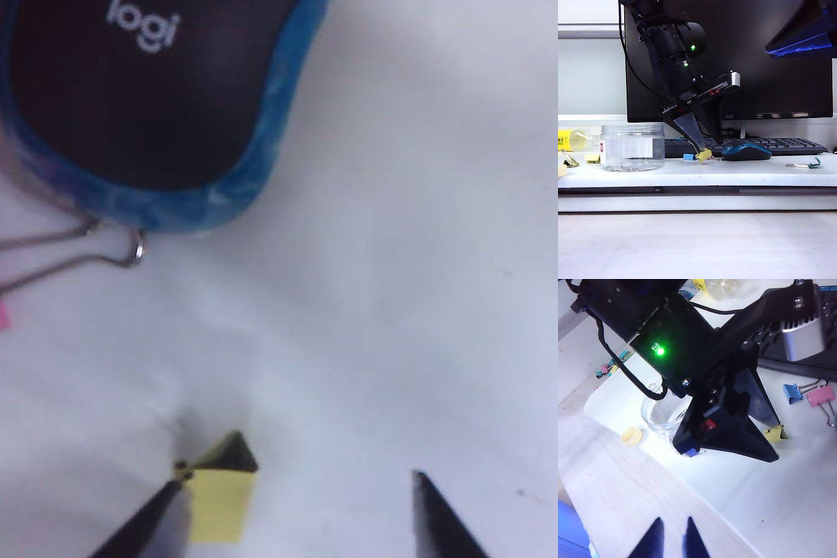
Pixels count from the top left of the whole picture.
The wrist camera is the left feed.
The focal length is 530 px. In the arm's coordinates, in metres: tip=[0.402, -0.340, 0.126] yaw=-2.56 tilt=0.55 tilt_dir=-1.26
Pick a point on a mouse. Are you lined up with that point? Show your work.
Mouse: at (143, 105)
Going straight down, the gripper lands at: (288, 433)
Error right in the picture ~ -0.029 m
Error up in the picture ~ 0.068 m
Picture right, in the arm's axes = (cos(yaw), sin(yaw)) = (cos(-2.56), sin(-2.56)) = (-0.836, -0.549)
Picture up, in the arm's axes = (-sin(yaw), cos(yaw)) = (0.549, -0.836)
Move = error right * picture right + error up * picture up = -0.029 * (-0.836, -0.549) + 0.068 * (0.549, -0.836) = (0.062, -0.041) m
Goal = tip + move = (0.402, -0.340) + (0.062, -0.041) = (0.464, -0.381) m
Distance to move = sqrt(0.062**2 + (-0.041)**2) = 0.074 m
Lined up (within 0.02 m)? 0.074 >= 0.02, so no
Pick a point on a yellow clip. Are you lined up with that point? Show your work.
Yellow clip: at (220, 494)
Going straight down, the gripper lands at: (288, 433)
Error right in the picture ~ -0.015 m
Error up in the picture ~ -0.006 m
Picture right, in the arm's axes = (cos(yaw), sin(yaw)) = (cos(-2.56), sin(-2.56)) = (-0.836, -0.549)
Picture up, in the arm's axes = (-sin(yaw), cos(yaw)) = (0.549, -0.836)
Move = error right * picture right + error up * picture up = -0.015 * (-0.836, -0.549) + (-0.006) * (0.549, -0.836) = (0.009, 0.013) m
Goal = tip + move = (0.402, -0.340) + (0.009, 0.013) = (0.411, -0.327) m
Distance to move = sqrt(0.009**2 + 0.013**2) = 0.016 m
Lined up (within 0.02 m)? 0.016 < 0.02, so yes
